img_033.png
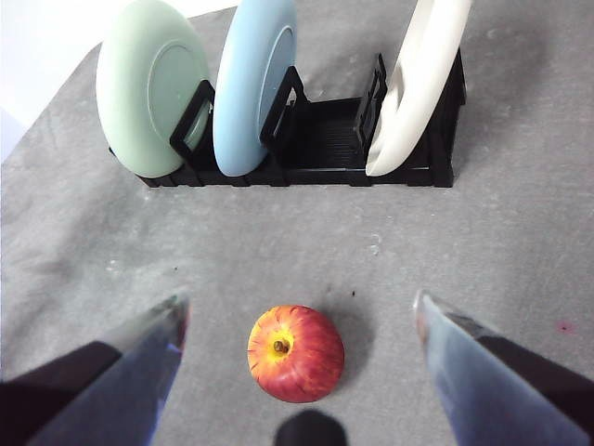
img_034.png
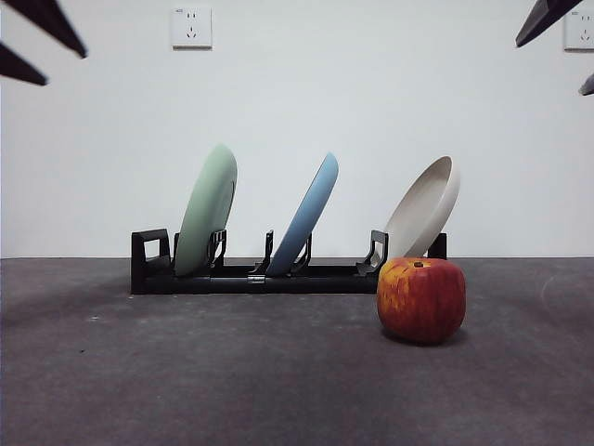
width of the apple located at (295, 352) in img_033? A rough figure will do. 7cm
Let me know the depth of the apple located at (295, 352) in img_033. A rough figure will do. 29cm
